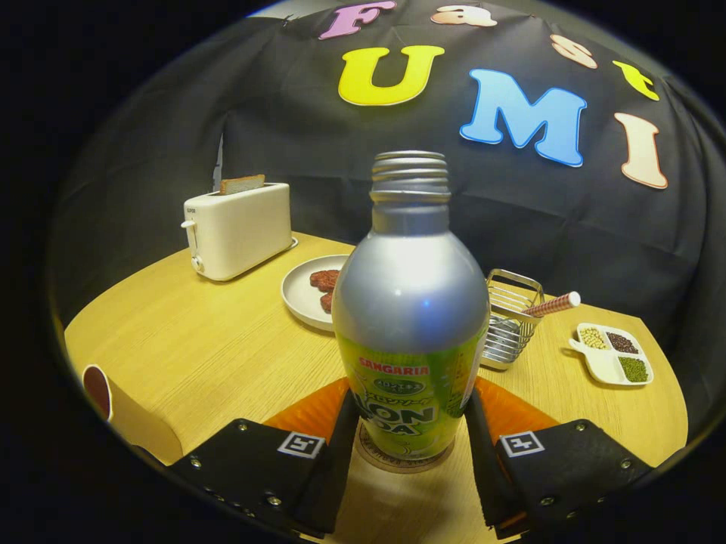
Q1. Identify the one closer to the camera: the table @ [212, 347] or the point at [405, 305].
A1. the point at [405, 305]

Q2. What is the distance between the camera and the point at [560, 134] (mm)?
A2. 349 millimeters

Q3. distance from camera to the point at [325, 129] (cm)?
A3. 64.8 centimeters

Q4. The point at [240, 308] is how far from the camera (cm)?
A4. 36.0 centimeters

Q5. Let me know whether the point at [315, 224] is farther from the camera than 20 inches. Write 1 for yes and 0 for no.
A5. 1

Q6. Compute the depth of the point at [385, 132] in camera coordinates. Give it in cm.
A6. 57.0 centimeters

